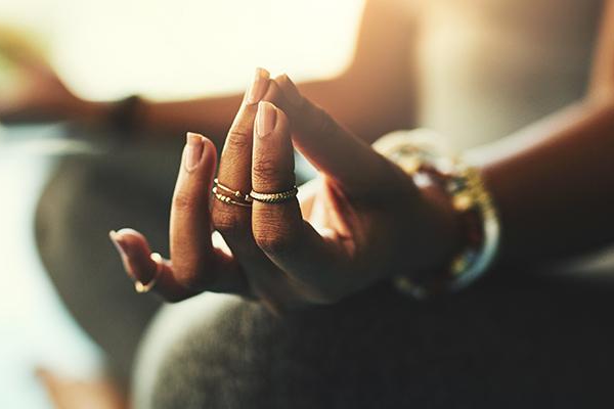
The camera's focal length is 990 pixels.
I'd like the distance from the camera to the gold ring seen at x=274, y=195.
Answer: Maybe 13.8 inches.
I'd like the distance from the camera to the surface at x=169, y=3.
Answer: Maybe 19.6 inches.
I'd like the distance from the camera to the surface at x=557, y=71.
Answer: Maybe 23.0 inches.
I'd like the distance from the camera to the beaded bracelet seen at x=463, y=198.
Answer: Maybe 18.8 inches.
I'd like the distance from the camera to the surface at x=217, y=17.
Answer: Maybe 18.8 inches.
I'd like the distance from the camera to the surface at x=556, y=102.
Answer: Maybe 23.1 inches.
